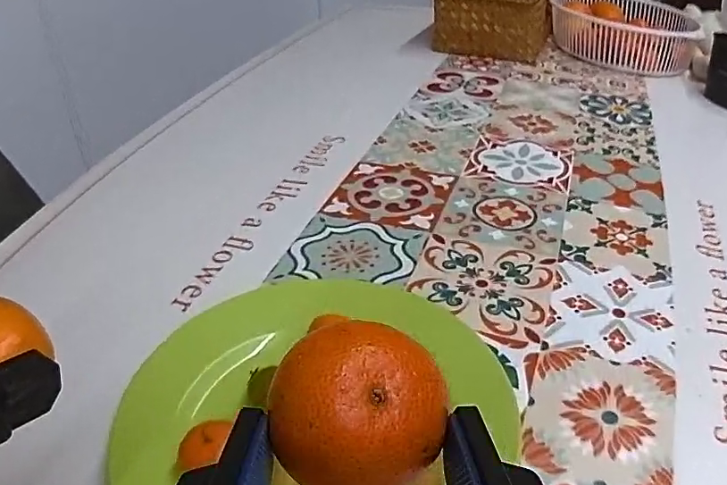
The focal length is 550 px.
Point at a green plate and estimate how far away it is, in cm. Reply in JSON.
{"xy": [194, 378], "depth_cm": 31.2}
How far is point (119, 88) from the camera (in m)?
1.130
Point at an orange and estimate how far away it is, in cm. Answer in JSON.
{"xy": [357, 394], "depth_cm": 10.8}
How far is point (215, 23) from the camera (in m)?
1.370
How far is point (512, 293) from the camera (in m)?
0.368
